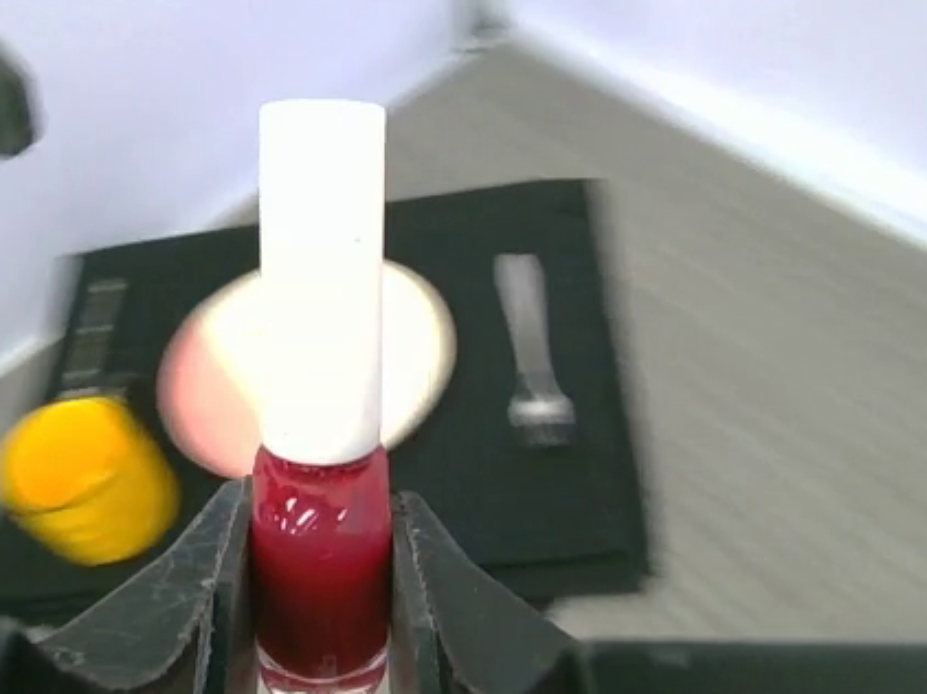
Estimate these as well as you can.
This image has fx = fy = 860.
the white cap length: 1.7 inches.
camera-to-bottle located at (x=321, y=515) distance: 4.4 inches.
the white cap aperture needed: 0.6 inches.
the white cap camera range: 3.7 inches.
